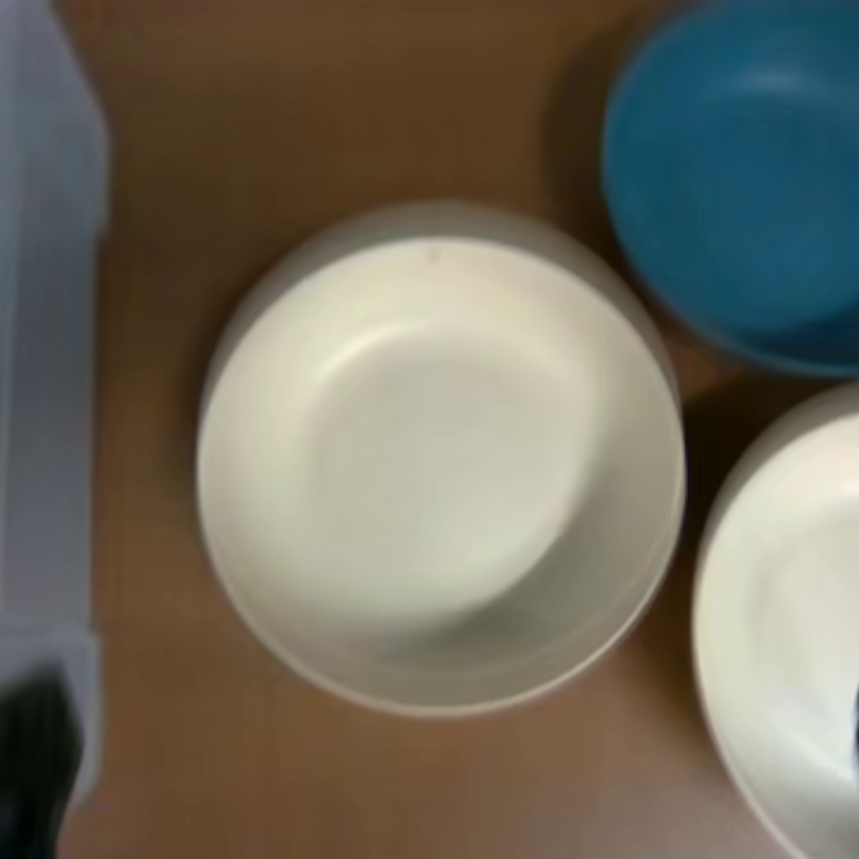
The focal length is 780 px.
Q1. Teleop question: on the wrist feed, do I drive up or down to aim at the blue bowl near (824, 187)?
A1. up

Q2. In the approach direction, what's the distance between the fingertips and the white bowl near (442, 442) (inches)? Leave out the unit.
A2. 10.5

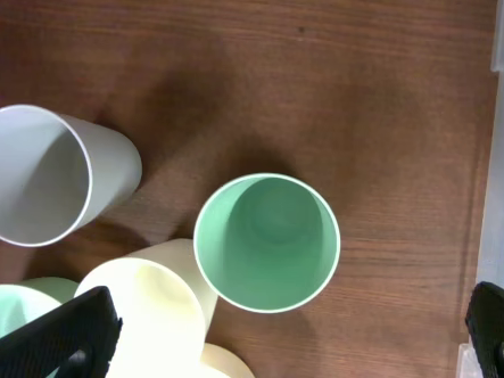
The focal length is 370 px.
Q3. In the approach direction, what's the distance between the fingertips and the green cup near (266, 228) (inches)? Leave out the unit.
A3. 6.4

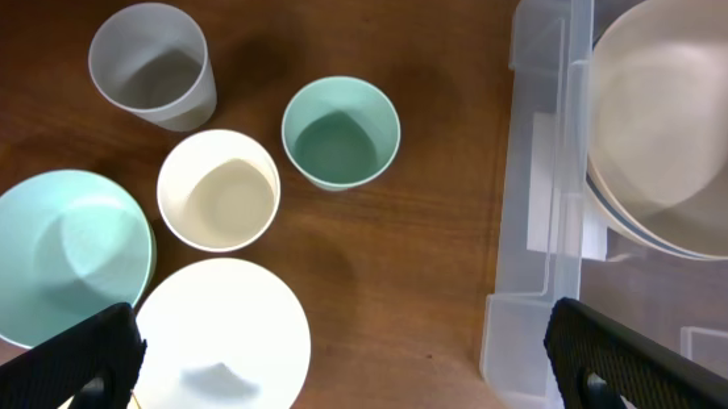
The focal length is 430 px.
Q4. In the approach direction, what's the distance between the fingertips and the pale green bowl near (62, 242) (inches)? Leave out the unit.
A4. 7.9

